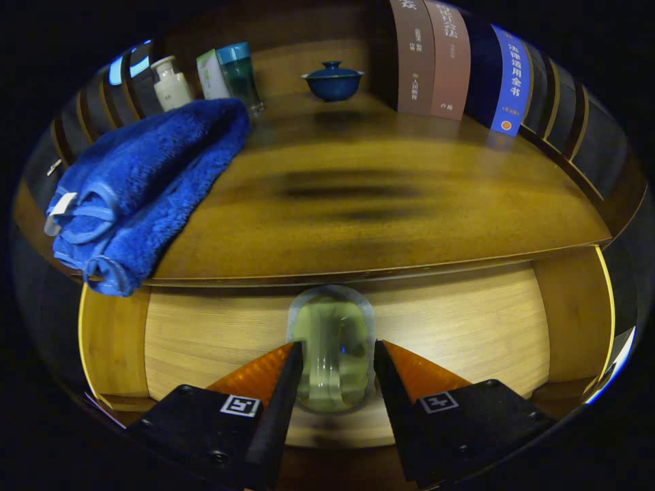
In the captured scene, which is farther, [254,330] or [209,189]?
[254,330]

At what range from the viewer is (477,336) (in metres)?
0.163

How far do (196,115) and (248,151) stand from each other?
0.064 meters

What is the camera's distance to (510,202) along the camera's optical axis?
0.107 metres

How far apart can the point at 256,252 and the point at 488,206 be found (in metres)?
0.133

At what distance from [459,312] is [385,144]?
18.5 centimetres

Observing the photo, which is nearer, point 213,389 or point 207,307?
point 213,389

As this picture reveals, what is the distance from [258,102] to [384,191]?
9.31 inches

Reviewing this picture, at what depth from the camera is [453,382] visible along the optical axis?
69 millimetres

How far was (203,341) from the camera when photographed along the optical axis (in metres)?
0.192

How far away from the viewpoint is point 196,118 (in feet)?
0.351

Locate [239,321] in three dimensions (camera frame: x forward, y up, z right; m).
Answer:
(0.203, -0.088, -0.090)

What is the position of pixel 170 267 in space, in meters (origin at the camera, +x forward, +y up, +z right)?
(0.104, -0.013, -0.090)

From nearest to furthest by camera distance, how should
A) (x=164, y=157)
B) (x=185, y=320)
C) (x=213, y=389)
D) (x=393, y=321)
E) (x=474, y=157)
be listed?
(x=213, y=389) → (x=164, y=157) → (x=474, y=157) → (x=393, y=321) → (x=185, y=320)

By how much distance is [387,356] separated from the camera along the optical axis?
10.9 cm

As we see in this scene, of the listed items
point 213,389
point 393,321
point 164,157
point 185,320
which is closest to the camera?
point 213,389

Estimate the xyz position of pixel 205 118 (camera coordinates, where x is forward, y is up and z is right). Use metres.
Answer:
(0.113, 0.102, -0.086)

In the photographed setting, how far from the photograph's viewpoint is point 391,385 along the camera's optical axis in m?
0.082

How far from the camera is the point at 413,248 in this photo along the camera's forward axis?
0.314 ft

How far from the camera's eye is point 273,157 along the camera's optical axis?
6.00 inches

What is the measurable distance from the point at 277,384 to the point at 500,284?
0.787ft

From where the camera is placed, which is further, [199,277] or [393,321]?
[393,321]

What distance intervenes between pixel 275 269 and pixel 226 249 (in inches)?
1.28
